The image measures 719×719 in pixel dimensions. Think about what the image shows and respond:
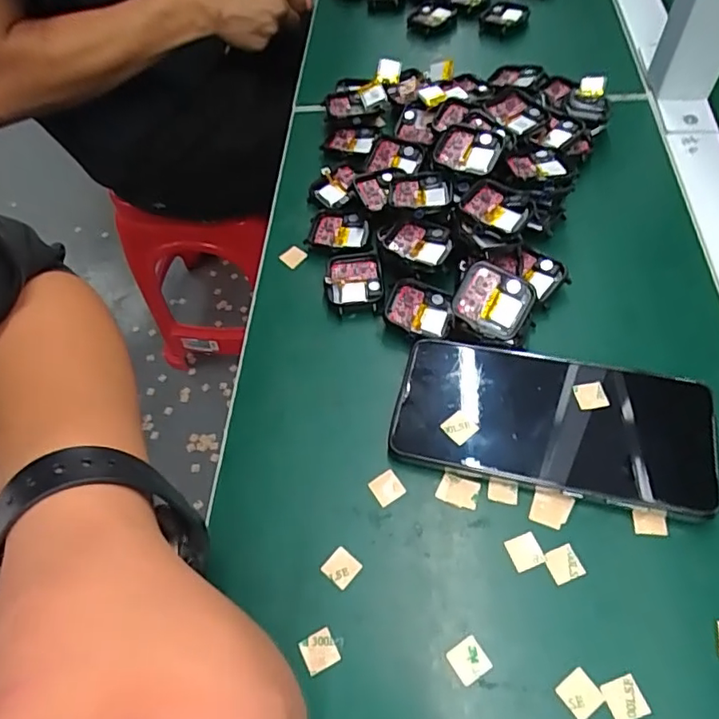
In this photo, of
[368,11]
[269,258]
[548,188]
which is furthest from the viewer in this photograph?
[368,11]

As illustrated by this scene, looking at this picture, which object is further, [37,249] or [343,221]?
[343,221]

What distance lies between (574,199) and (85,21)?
0.49 metres

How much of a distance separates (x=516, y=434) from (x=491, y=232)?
12.7 cm

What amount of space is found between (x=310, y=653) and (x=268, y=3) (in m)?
0.67

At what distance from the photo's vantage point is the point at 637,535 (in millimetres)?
277

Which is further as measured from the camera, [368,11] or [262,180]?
[262,180]

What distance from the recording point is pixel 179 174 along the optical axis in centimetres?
77.6

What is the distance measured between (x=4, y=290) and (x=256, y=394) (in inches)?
5.62

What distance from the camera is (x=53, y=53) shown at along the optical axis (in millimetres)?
555

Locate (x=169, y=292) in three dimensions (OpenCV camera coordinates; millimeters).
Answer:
(-456, -160, 1343)

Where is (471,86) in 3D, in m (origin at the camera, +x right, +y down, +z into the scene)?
(0.093, -0.227, 0.464)

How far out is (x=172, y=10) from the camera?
0.58m

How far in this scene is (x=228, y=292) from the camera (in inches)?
51.85

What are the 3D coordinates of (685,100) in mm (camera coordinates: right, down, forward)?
(255, -203, 438)

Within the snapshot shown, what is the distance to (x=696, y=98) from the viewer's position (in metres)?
0.44

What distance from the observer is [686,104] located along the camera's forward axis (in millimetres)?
435

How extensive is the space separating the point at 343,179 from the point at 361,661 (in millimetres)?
320

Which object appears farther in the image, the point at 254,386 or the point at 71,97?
the point at 71,97

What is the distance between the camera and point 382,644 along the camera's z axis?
260 mm

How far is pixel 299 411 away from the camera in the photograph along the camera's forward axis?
334mm

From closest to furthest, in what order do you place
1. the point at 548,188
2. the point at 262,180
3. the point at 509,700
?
the point at 509,700, the point at 548,188, the point at 262,180

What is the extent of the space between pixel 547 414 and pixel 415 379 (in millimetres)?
74
